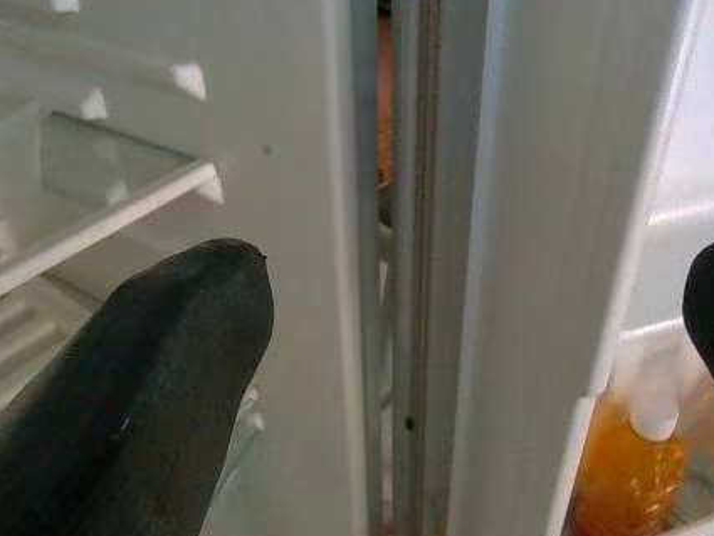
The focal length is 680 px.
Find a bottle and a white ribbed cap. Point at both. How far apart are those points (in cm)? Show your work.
Bottle: pixel (632, 467), depth ≈ 45.3 cm
White ribbed cap: pixel (654, 410), depth ≈ 44.3 cm
Offset across the image ≈ 4.2 cm
Depth offset = 45.3 - 44.3 = 1.0 cm
Distance = sqrt(offset across the image^2 + depth offset^2) = sqrt(4.2^2 + 1.0^2) = 4.3 cm
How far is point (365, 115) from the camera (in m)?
0.30
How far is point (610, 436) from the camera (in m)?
0.46
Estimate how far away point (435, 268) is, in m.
0.34
